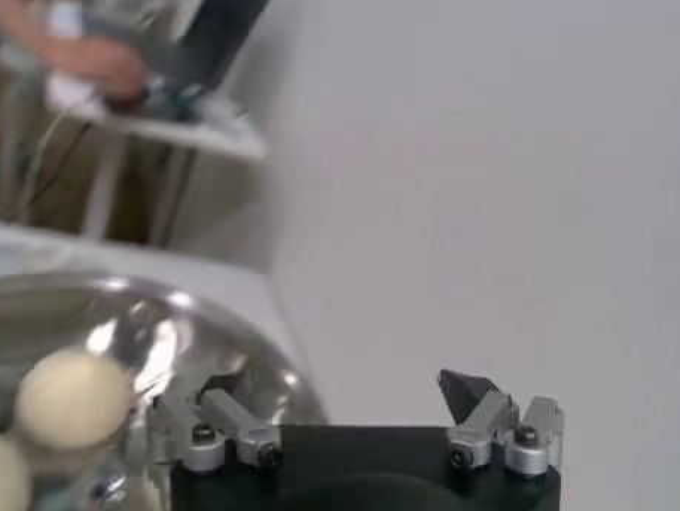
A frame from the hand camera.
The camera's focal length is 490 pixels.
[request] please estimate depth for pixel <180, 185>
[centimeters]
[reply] 149.9 centimeters from the camera.
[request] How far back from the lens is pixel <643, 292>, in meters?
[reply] Around 0.360 meters.
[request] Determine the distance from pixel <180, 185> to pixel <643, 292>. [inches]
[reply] It comes to 53.8 inches.
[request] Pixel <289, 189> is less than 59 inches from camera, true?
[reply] yes
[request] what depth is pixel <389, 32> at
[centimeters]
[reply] Roughly 72.6 centimeters from the viewpoint.
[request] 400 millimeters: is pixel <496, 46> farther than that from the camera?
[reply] yes
